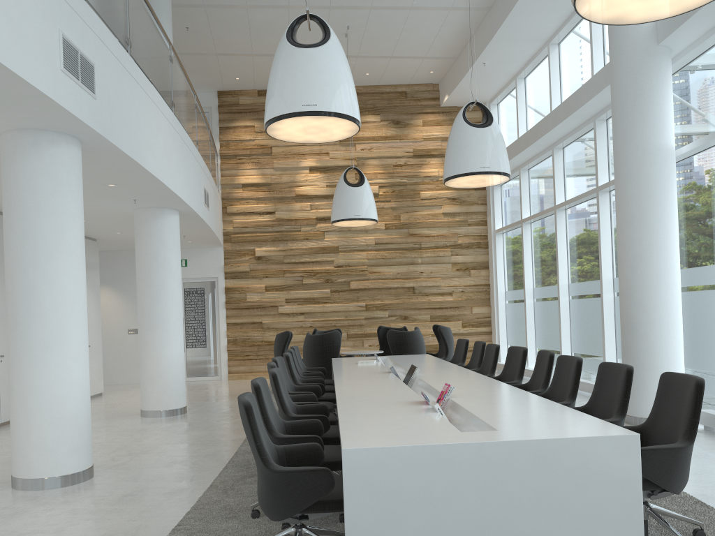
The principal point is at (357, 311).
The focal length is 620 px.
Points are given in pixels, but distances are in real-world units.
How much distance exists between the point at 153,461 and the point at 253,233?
877 cm

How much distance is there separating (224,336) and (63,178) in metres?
9.05

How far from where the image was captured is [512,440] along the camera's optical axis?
3.08 metres

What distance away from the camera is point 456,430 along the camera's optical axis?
3.37 metres

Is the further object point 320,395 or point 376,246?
point 376,246

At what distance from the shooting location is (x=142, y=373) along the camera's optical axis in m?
9.19

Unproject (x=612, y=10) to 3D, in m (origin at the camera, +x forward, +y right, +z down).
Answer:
(3.57, 1.47, -1.73)

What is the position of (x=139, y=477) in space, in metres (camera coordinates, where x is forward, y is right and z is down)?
(5.62, -1.98, 1.51)

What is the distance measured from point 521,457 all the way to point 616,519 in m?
0.58

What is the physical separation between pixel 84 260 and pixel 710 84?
6879 millimetres

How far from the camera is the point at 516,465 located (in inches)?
121

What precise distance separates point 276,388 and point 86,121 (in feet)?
9.15

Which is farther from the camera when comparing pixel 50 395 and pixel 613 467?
pixel 50 395

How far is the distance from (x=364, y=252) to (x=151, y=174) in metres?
7.65

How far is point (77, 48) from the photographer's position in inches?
200

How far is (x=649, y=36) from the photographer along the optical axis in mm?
6948

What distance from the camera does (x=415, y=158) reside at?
14391mm

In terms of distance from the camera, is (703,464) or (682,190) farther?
(682,190)

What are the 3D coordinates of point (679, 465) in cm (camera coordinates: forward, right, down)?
(335, 174, 83)

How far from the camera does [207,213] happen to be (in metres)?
11.0

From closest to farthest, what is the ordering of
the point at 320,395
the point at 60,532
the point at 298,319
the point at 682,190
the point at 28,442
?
the point at 60,532, the point at 28,442, the point at 320,395, the point at 682,190, the point at 298,319

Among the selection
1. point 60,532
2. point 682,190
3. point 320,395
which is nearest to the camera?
point 60,532

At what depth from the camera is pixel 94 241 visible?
40.0ft
